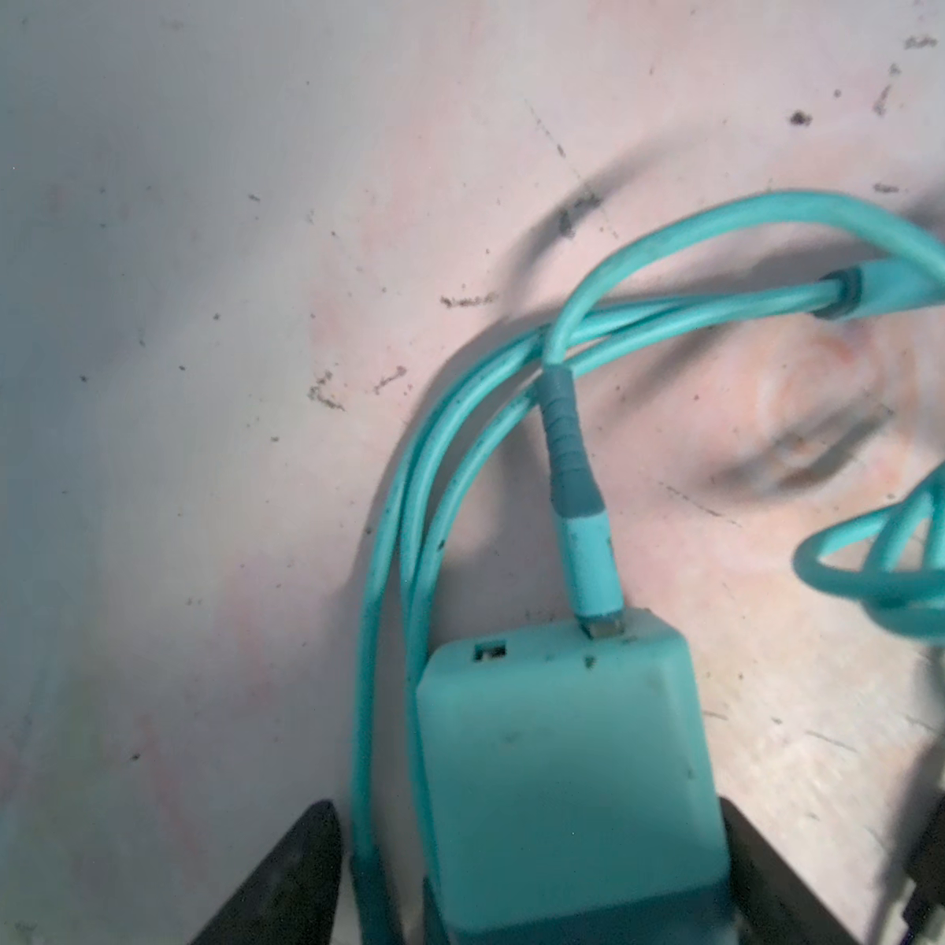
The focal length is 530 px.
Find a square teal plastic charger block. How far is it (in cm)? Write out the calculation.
Location: (575, 805)
Endpoints: (429, 800), (711, 773)
Apparent size = sqrt((711 - 429)**2 + (800 - 773)**2) = 283 px
True size ~ 3.8 cm
Depth = focal length * true size / apparent size = 530 * 3.8 / 283 = 7.1 cm
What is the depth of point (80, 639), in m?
0.097
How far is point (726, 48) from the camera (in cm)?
9.8
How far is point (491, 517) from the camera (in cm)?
9.9
